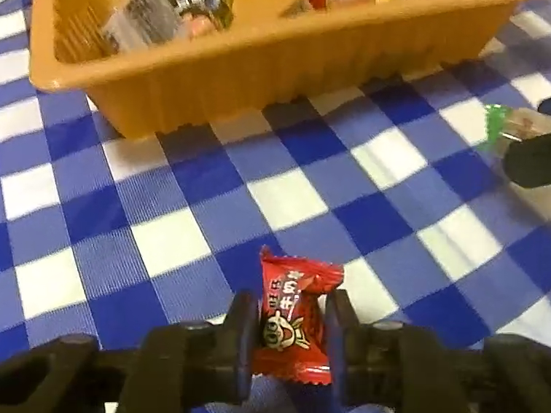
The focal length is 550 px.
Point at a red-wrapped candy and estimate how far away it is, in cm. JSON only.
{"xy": [291, 350], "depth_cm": 14.6}
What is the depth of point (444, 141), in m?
0.266
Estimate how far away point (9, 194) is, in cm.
23.6
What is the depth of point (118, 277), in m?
0.210
